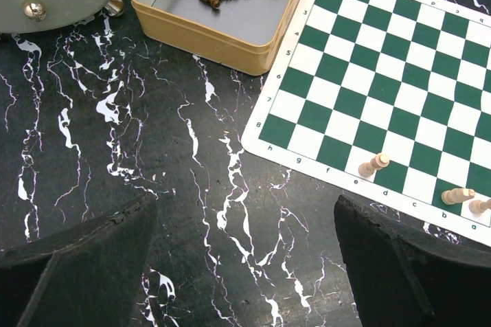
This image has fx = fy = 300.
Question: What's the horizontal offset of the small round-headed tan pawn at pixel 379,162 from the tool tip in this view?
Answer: Right: 14 cm.

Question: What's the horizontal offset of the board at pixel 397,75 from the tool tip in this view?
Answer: Right: 20 cm.

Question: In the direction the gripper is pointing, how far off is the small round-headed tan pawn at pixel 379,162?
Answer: 12 cm.

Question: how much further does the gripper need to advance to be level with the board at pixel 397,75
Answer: 26 cm.

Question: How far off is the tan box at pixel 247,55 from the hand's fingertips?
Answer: 25 cm.

